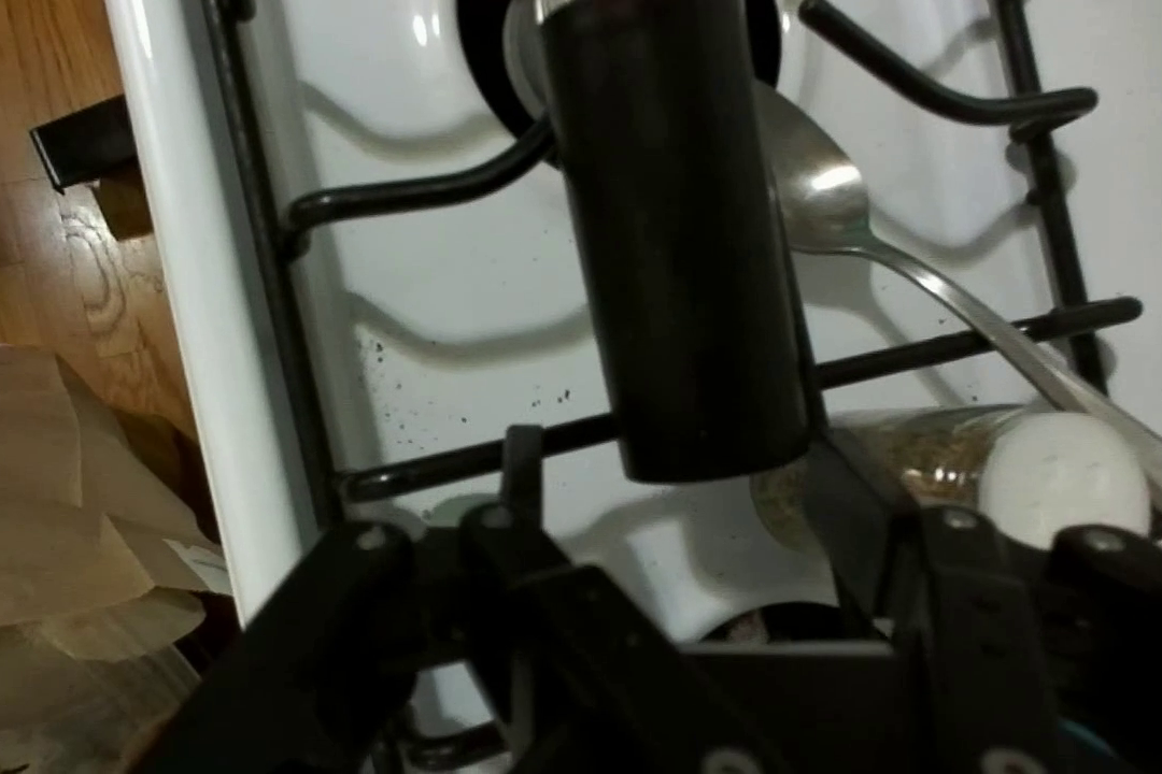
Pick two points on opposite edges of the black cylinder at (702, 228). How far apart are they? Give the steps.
Actual size ≈ 3.8 cm
Endpoints: (580, 251), (778, 215)
Size in the image = √((778 − 580)² + (251 − 215)²) = 201 px
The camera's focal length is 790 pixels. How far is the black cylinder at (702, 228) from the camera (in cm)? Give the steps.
Distance from the camera = focal length × actual size ÷ size in the image = 790 × 3.8 ÷ 201 = 14.9 cm
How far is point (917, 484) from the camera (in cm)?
17.2
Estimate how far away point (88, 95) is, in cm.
103.0
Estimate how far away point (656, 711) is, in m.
0.075
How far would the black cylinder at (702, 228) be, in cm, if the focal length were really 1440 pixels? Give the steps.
Distance from the camera = focal length × actual size ÷ size in the image = 1440 × 3.8 ÷ 201 = 27.2 cm
